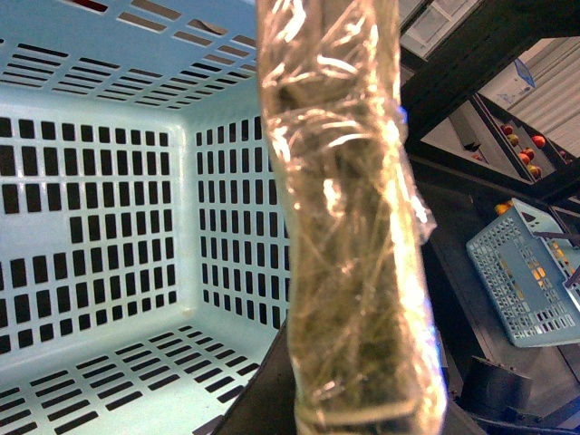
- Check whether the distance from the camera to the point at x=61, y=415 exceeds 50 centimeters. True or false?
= false
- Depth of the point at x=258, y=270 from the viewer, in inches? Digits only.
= 11.8
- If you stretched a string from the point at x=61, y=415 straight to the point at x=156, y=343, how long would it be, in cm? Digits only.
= 8.5
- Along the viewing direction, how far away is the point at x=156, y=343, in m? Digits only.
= 0.300
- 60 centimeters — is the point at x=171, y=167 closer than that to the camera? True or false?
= true
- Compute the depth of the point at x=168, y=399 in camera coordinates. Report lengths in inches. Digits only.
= 9.3
